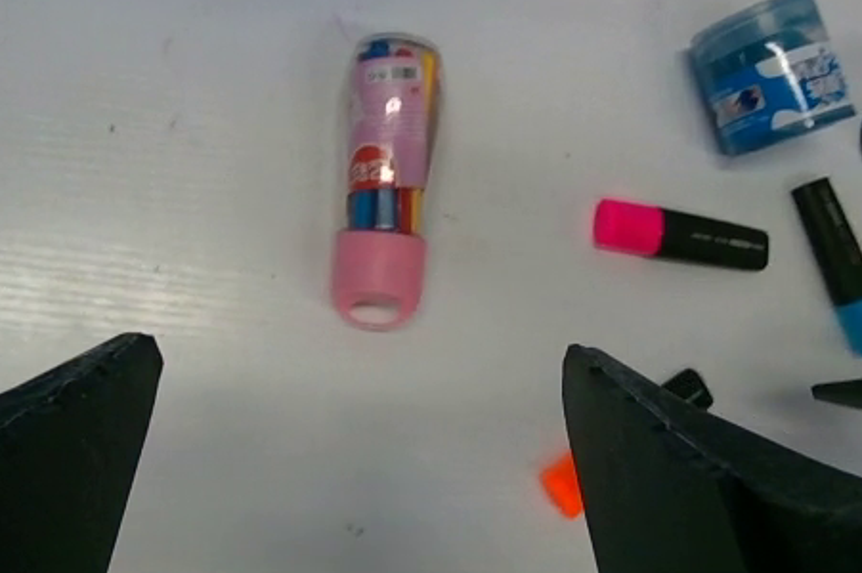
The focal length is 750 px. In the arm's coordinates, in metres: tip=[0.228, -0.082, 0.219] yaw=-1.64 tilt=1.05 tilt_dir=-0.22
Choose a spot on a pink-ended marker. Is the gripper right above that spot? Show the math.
Pink-ended marker: pixel (635, 228)
Spot straight below the gripper: (262, 373)
Error right in the picture ≈ 0.190 m
Error up in the picture ≈ 0.077 m
Picture right, in the arm's axes = (cos(yaw), sin(yaw)) = (cos(-1.64), sin(-1.64)) = (-0.069, -0.998)
Picture up, in the arm's axes = (-sin(yaw), cos(yaw)) = (0.998, -0.069)
Move = error right × picture right + error up × picture up = 0.190 × (-0.069, -0.998) + 0.077 × (0.998, -0.069) = (0.064, -0.195) m
Target = tip + move = (0.228, -0.082) + (0.064, -0.195) = (0.292, -0.277) m
Length of the move = √(0.064² + (-0.195)²) = 0.205 m
Lined up (within 0.02 m)? 0.205 ≥ 0.02, so no
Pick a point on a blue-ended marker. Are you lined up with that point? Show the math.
Blue-ended marker: pixel (851, 285)
Spot straight below the gripper: (262, 373)
Error right in the picture ≈ 0.329 m
Error up in the picture ≈ 0.053 m
Picture right, in the arm's axes = (cos(yaw), sin(yaw)) = (cos(-1.64), sin(-1.64)) = (-0.069, -0.998)
Picture up, in the arm's axes = (-sin(yaw), cos(yaw)) = (0.998, -0.069)
Move = error right × picture right + error up × picture up = 0.329 × (-0.069, -0.998) + 0.053 × (0.998, -0.069) = (0.030, -0.332) m
Target = tip + move = (0.228, -0.082) + (0.030, -0.332) = (0.258, -0.414) m
Length of the move = √(0.030² + (-0.332)²) = 0.333 m
Lined up (within 0.02 m)? 0.333 ≥ 0.02, so no
